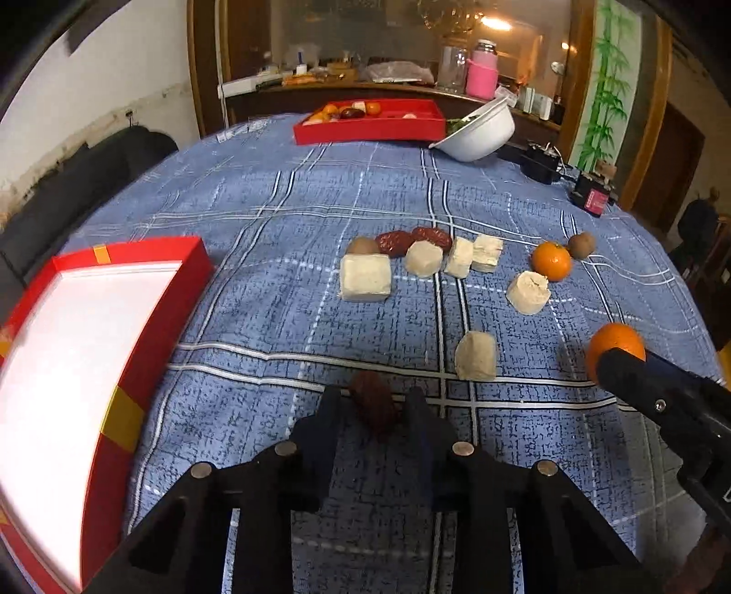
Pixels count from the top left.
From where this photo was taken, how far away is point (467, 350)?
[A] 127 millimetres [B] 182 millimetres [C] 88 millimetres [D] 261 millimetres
A
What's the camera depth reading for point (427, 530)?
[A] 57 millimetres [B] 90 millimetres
B
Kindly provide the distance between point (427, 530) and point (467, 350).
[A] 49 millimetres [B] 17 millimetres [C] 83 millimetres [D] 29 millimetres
C
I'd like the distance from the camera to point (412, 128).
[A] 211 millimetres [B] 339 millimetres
B
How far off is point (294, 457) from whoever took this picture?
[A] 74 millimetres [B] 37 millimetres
A
